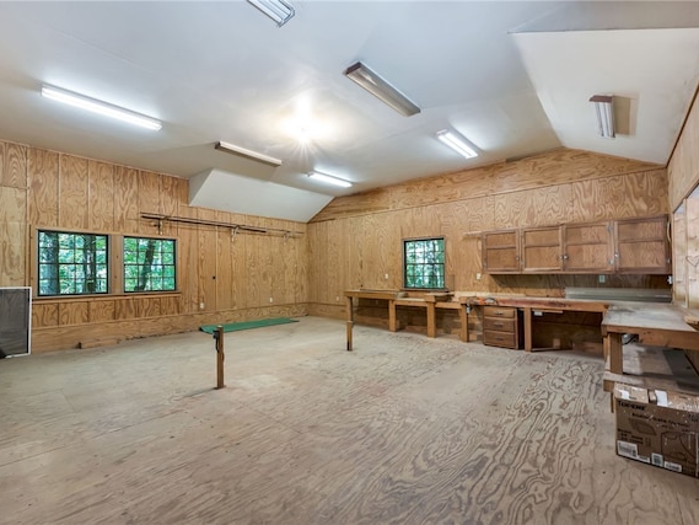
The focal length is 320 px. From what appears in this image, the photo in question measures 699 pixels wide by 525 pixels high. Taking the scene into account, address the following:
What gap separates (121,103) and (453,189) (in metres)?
5.66

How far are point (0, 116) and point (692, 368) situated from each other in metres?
8.24

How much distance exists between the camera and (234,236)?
7.83 m

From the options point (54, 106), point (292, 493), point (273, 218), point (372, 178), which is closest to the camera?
point (292, 493)

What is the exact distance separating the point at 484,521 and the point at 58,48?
15.7ft

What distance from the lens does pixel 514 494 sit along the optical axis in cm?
191

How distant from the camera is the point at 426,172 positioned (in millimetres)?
6796

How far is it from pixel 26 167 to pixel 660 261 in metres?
9.44

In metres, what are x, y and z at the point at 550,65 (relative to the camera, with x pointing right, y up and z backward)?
(1.87, 1.83, -3.07)

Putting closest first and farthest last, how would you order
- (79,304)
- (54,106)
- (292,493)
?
(292,493)
(54,106)
(79,304)

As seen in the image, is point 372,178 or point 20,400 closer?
point 20,400

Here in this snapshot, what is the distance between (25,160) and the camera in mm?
5010

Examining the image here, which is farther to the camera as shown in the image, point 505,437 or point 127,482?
point 505,437

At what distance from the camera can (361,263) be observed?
8.20 meters

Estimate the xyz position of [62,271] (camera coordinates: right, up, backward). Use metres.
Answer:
(-4.97, -0.15, -5.42)

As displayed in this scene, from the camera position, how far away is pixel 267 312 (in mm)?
8470

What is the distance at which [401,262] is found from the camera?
24.5 ft

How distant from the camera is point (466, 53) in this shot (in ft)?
9.90

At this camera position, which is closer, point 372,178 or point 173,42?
point 173,42

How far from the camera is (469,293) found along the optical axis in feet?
20.8

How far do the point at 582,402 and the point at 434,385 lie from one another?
139cm

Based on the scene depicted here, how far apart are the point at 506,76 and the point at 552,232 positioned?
2.88 m

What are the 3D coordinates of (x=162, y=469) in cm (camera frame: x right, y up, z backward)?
(-124, -137, -211)
